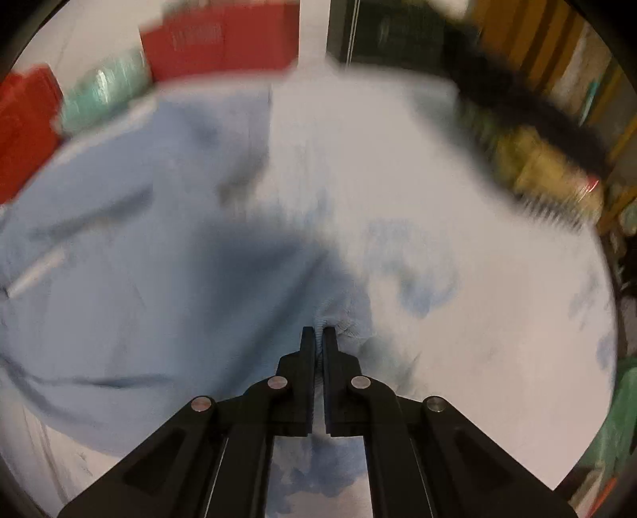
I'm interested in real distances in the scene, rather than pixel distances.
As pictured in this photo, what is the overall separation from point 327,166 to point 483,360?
0.692 feet

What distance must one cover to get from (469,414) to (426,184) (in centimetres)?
20.5

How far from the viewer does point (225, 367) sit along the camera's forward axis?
5.36 inches

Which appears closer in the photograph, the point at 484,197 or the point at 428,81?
the point at 484,197

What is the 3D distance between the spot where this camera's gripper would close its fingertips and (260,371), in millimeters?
44

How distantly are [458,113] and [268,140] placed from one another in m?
0.32

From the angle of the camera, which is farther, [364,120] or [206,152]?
[364,120]

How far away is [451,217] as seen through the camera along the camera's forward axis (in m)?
0.20

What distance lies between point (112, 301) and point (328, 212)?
19.3cm

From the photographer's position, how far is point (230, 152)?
211 mm

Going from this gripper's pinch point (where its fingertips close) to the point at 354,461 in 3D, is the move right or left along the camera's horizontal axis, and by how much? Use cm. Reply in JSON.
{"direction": "right", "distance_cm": 2.3}

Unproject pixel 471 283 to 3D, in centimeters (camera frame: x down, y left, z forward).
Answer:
(1.1, -12.7, 17.0)

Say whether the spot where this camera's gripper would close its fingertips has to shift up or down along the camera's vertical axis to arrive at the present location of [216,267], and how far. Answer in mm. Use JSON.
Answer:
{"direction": "up", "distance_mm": 38}

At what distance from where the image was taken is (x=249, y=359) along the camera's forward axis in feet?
0.46

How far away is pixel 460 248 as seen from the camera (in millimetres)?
183

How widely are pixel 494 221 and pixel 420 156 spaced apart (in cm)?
10.5

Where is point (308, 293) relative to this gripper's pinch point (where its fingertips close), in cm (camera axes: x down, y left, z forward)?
(-2.1, 0.6, 3.1)

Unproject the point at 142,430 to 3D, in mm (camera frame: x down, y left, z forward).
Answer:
(113, 122, 110)

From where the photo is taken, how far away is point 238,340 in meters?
0.14

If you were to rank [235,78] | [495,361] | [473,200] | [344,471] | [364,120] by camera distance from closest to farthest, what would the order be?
[344,471] → [495,361] → [473,200] → [364,120] → [235,78]

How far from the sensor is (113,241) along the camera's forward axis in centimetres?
16.5

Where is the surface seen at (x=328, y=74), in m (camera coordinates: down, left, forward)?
(-0.316, -0.020, 0.302)

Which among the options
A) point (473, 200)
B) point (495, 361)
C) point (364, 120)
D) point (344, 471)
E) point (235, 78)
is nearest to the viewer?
point (344, 471)

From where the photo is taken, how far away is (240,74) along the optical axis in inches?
11.63

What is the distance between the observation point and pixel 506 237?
0.633ft

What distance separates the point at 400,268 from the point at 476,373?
0.333ft

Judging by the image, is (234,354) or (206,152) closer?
(234,354)
